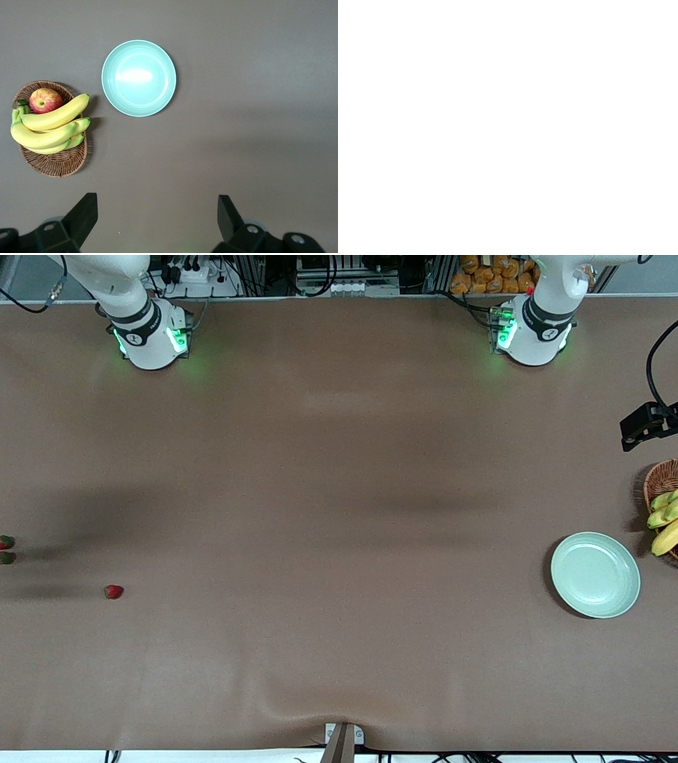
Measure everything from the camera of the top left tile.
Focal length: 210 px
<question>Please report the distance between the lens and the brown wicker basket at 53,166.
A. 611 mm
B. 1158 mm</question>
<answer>A. 611 mm</answer>
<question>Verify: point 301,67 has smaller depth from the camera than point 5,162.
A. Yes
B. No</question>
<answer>A. Yes</answer>
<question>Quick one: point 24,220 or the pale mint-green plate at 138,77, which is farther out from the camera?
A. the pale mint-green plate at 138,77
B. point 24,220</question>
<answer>B. point 24,220</answer>
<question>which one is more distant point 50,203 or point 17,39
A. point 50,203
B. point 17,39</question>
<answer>A. point 50,203</answer>
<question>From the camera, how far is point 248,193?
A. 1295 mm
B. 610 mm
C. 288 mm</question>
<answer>B. 610 mm</answer>
